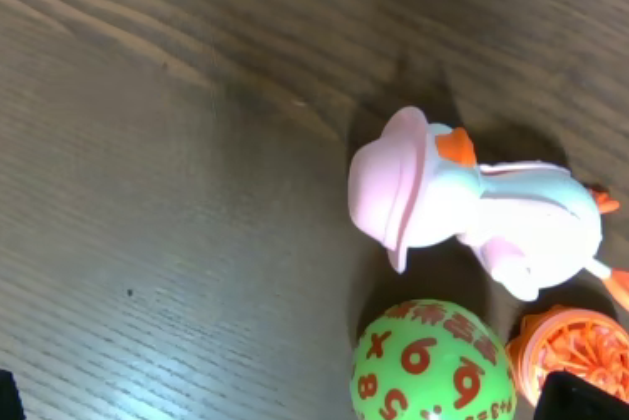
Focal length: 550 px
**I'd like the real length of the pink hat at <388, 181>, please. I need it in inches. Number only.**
2.2

